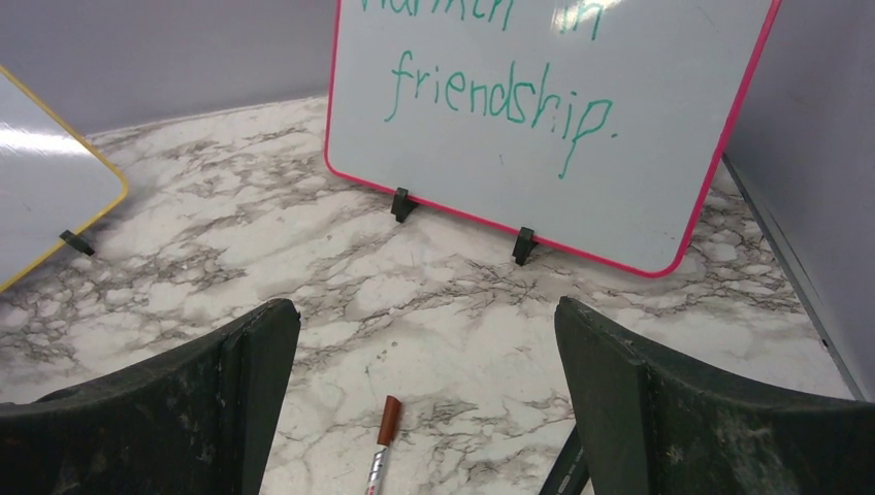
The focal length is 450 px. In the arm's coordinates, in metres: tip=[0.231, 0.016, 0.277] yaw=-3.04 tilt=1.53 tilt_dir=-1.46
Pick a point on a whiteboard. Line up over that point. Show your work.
Whiteboard: at (542, 112)
Going straight down, the gripper lands at: (491, 472)
Offset right in the picture ≈ 0.079 m
Offset up in the picture ≈ 0.278 m
Picture right, in the arm's axes = (cos(yaw), sin(yaw)) = (cos(-3.04), sin(-3.04)) = (-0.995, -0.101)
Picture up, in the arm's axes = (-sin(yaw), cos(yaw)) = (0.101, -0.995)
Move = offset right × picture right + offset up × picture up = 0.079 × (-0.995, -0.101) + 0.278 × (0.101, -0.995) = (-0.051, -0.285) m
New position = tip + move = (0.231, 0.016) + (-0.051, -0.285) = (0.180, -0.269) m
Length of the move = √((-0.051)² + (-0.285)²) = 0.290 m
Lined up already (within 0.02 m)? 0.290 ≥ 0.02, so no
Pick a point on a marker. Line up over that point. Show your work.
Marker: at (393, 404)
Going straight down, the gripper lands at: (491, 472)
Offset right in the picture ≈ -0.081 m
Offset up in the picture ≈ 0.055 m
Picture right, in the arm's axes = (cos(yaw), sin(yaw)) = (cos(-3.04), sin(-3.04)) = (-0.995, -0.101)
Picture up, in the arm's axes = (-sin(yaw), cos(yaw)) = (0.101, -0.995)
Move = offset right × picture right + offset up × picture up = -0.081 × (-0.995, -0.101) + 0.055 × (0.101, -0.995) = (0.086, -0.047) m
New position = tip + move = (0.231, 0.016) + (0.086, -0.047) = (0.317, -0.031) m
Length of the move = √(0.086² + (-0.047)²) = 0.098 m
Lined up already (within 0.02 m)? 0.098 ≥ 0.02, so no
